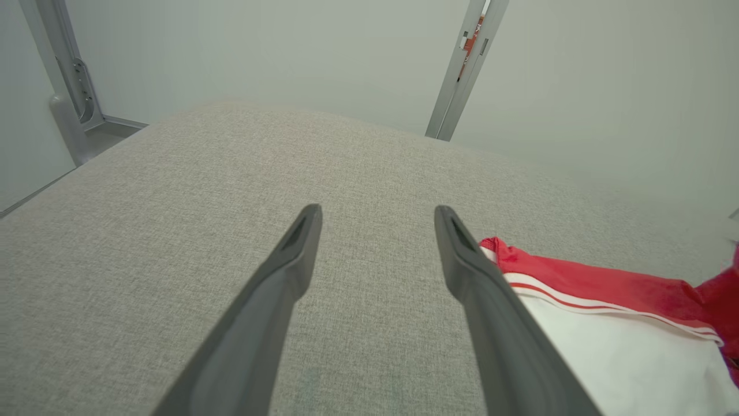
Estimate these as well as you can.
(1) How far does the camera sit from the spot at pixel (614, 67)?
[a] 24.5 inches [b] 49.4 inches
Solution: a
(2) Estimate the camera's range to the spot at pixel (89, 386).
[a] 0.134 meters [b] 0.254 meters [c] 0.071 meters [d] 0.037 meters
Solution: a
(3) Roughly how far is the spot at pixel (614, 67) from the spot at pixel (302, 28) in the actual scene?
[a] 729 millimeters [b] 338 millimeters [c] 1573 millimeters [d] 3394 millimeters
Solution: a
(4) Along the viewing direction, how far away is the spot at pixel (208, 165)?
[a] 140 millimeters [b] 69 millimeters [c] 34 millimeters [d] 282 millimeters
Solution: d
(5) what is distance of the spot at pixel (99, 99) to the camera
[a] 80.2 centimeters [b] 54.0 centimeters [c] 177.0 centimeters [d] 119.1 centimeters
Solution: a
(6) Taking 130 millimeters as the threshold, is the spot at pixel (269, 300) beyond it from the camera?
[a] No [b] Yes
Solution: a
